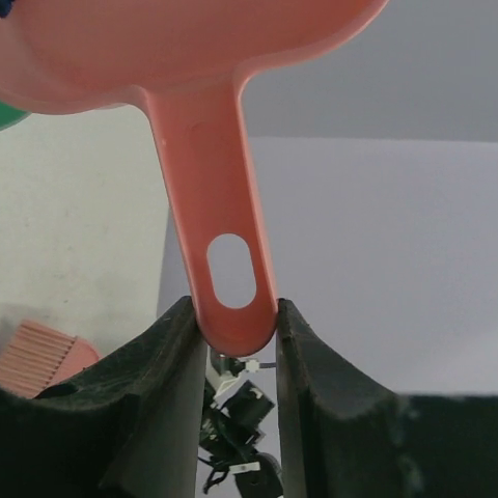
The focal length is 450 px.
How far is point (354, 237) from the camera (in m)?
0.920
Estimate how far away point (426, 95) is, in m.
0.765
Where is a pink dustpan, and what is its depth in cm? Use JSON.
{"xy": [166, 56], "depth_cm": 13.7}
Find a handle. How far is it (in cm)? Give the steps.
Position in the image: (193, 111)
Edges: (191, 83), (245, 355)
Size in pixels = sqrt((245 - 191)^2 + (355 - 83)^2) = 277 px
True size ≈ 7.8 cm
Depth = focal length * true size / size in pixels = 450 * 7.8 / 277 = 12.7 cm
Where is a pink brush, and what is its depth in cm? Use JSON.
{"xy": [44, 357], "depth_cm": 50.8}
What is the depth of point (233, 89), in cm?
12.2
